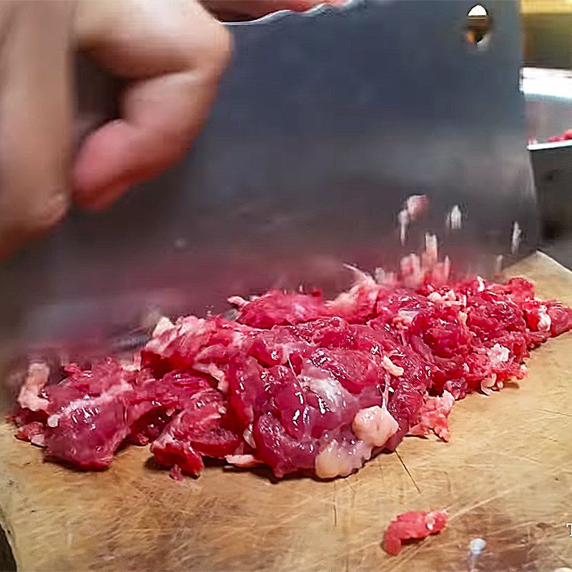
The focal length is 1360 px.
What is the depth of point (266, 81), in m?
0.488
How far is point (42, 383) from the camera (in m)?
0.471
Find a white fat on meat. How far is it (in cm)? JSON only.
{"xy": [341, 459], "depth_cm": 43.4}
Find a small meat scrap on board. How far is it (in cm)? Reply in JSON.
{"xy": [413, 528], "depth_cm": 40.5}
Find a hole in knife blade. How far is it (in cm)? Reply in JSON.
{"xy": [477, 27], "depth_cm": 55.6}
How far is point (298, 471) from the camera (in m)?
0.437
